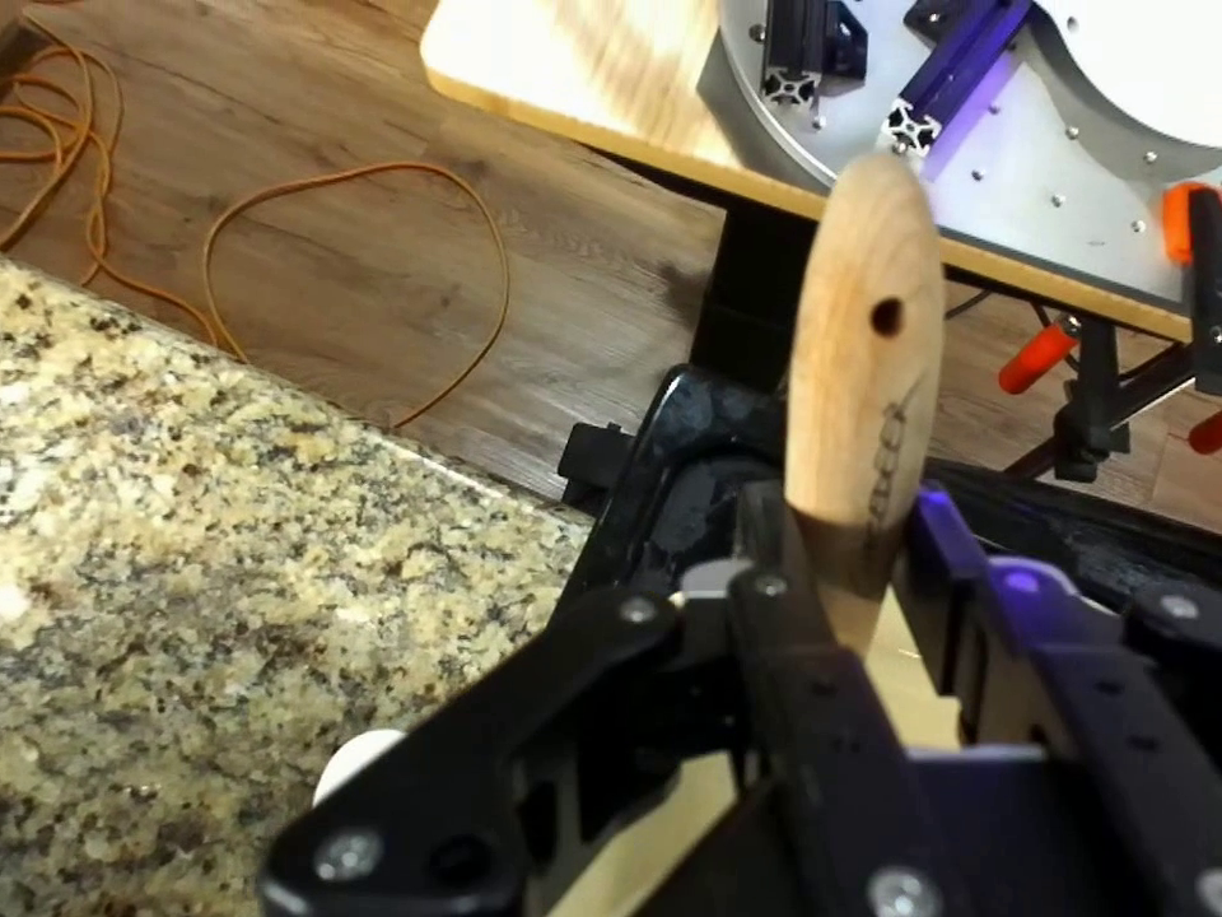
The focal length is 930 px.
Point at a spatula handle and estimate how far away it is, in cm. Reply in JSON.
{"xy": [867, 357], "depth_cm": 14.2}
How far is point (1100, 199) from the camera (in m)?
0.45
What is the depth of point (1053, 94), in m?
0.46
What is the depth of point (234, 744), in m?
0.38
